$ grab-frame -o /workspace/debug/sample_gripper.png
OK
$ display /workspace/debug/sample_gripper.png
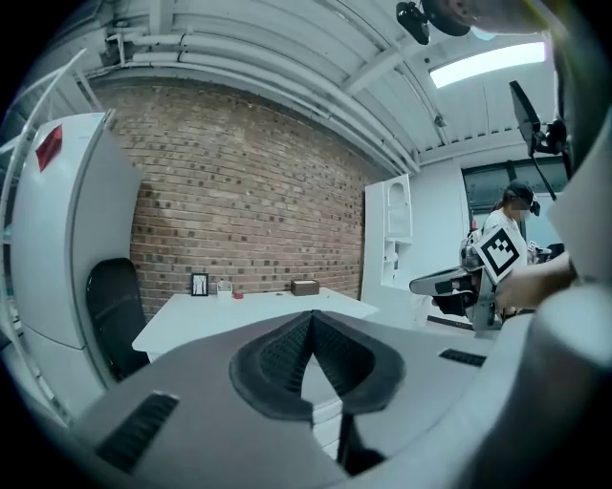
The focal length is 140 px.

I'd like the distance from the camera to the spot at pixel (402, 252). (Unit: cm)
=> 218.9
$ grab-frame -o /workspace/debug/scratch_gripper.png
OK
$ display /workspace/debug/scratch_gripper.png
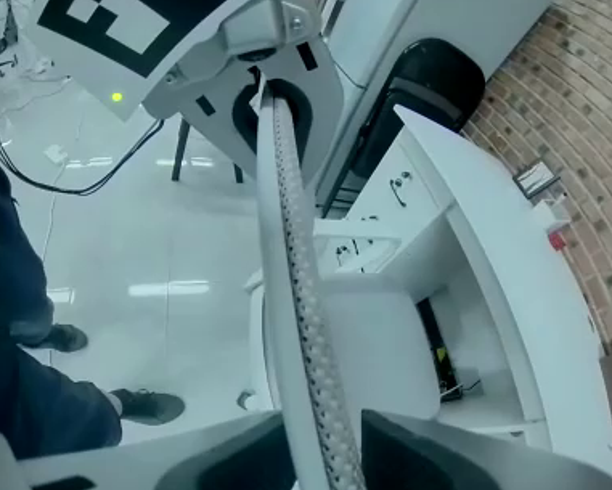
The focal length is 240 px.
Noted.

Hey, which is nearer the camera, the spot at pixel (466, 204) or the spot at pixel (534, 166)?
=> spot at pixel (466, 204)
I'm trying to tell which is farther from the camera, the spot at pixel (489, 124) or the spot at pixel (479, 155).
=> spot at pixel (489, 124)
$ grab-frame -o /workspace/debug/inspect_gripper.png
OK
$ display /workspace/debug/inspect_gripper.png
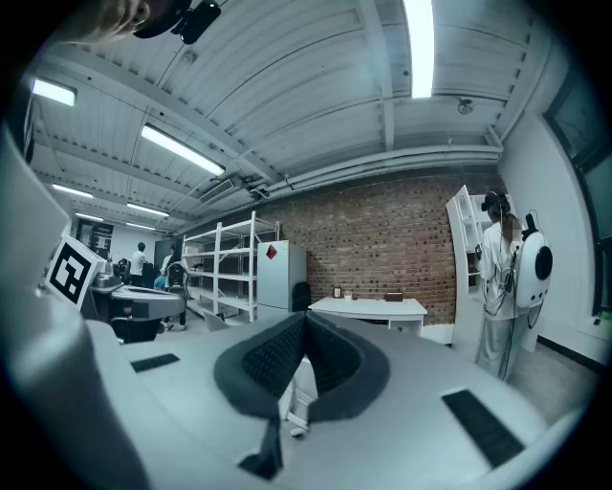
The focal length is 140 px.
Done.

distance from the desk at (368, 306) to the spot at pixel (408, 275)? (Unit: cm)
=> 66.3
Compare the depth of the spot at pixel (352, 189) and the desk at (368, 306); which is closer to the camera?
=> desk at (368, 306)
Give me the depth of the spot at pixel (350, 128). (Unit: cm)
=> 149.9
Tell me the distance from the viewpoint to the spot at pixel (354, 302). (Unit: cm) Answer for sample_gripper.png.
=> 92.0
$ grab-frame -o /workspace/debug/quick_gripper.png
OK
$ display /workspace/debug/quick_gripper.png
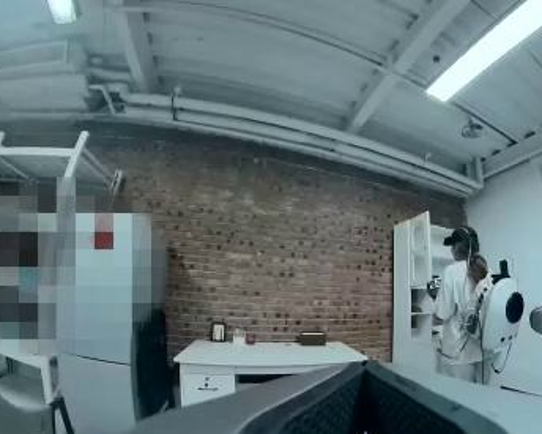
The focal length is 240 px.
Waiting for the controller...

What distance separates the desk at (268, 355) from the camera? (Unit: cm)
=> 143.2
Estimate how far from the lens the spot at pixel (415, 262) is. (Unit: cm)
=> 172.1
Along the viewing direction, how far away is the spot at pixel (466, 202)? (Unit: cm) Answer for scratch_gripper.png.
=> 45.3
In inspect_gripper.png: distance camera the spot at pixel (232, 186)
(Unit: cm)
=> 225.3
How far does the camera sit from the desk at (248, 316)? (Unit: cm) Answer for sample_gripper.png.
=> 65.5
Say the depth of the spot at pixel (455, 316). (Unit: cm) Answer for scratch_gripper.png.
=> 90.6
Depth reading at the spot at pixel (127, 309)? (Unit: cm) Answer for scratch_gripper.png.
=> 76.4
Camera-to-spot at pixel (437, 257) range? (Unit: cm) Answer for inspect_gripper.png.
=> 140.6
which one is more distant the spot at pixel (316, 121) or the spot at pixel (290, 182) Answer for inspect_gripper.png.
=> spot at pixel (290, 182)
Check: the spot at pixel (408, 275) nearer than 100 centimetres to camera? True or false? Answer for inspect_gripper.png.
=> false
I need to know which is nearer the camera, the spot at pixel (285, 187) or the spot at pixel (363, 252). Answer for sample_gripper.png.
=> spot at pixel (285, 187)
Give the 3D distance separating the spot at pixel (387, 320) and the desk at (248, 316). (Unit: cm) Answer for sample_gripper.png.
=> 131.1
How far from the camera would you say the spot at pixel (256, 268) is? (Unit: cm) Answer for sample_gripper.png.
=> 100.9
